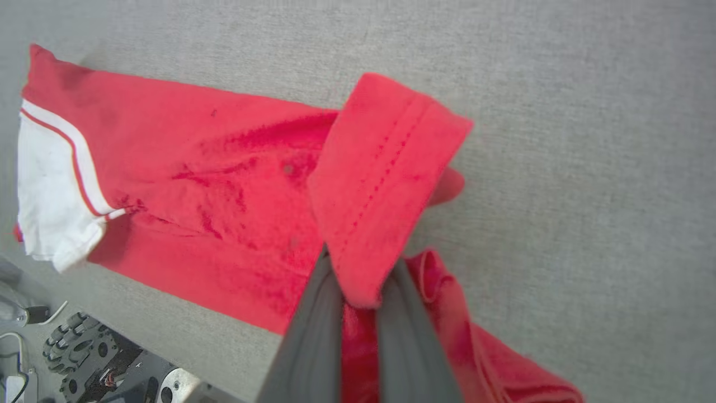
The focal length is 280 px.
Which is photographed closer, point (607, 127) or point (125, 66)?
point (607, 127)

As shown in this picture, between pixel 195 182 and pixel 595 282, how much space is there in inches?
9.67

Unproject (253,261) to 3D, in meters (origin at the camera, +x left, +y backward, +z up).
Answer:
(0.068, -0.180, -0.042)

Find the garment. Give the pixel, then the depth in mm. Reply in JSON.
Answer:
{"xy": [223, 185], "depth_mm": 186}

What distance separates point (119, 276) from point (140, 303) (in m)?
0.03

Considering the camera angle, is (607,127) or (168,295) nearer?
(607,127)

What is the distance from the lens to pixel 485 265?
0.480ft

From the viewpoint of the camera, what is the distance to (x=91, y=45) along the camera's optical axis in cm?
25.2

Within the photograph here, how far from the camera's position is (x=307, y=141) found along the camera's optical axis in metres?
0.17

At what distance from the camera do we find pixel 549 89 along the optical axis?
149 mm

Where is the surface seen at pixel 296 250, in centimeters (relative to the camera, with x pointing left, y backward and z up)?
(3.7, -16.8, -3.2)

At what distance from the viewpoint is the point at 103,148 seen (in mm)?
209

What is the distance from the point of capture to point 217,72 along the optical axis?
0.663 ft

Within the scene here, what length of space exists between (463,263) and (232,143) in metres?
0.16

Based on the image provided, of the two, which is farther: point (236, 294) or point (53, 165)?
point (53, 165)

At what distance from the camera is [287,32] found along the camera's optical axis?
7.57 inches

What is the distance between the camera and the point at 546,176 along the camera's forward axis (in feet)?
0.47

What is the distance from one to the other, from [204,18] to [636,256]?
12.86 inches
